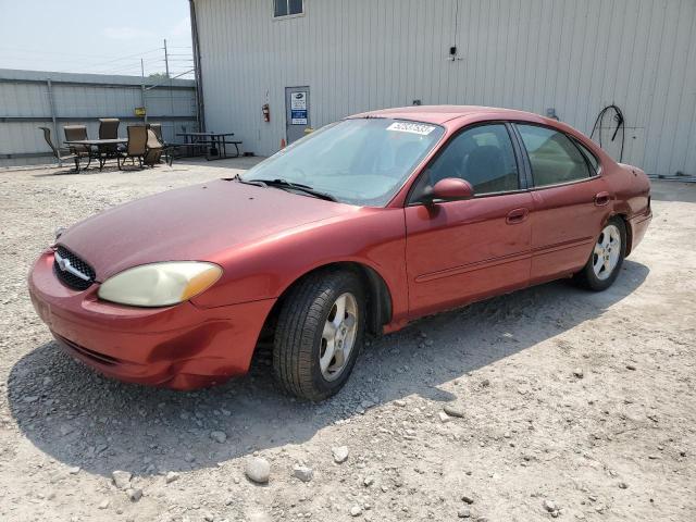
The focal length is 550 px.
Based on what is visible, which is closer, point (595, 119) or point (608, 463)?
point (608, 463)

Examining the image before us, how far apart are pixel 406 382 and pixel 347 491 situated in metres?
0.91

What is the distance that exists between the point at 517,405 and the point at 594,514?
0.77 metres

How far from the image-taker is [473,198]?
128 inches

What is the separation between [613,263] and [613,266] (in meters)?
0.03

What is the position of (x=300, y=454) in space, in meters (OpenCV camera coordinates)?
(-0.21, 0.84, 2.39)

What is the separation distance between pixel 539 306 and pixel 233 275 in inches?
105

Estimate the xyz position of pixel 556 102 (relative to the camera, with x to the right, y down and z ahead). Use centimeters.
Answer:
(419, -318, 1109)

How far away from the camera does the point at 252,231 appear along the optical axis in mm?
2539

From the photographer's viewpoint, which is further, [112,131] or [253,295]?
[112,131]

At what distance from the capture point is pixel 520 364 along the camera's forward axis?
322cm

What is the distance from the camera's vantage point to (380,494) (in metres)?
2.17

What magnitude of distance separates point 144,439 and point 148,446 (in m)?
0.05

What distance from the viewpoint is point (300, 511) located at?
2.07m

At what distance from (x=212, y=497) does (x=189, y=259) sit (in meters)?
0.96

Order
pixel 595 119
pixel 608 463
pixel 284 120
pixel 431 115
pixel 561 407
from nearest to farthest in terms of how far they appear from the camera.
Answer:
pixel 608 463
pixel 561 407
pixel 431 115
pixel 595 119
pixel 284 120

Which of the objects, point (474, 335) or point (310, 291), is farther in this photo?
point (474, 335)

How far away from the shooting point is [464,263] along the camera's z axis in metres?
3.19

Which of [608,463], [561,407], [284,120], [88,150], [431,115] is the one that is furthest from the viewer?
[284,120]

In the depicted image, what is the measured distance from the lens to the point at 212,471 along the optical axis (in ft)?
7.42

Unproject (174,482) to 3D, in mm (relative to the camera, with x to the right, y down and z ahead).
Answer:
(-690, 880, 2191)

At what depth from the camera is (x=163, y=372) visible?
2.30 metres

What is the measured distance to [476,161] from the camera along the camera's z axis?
133 inches
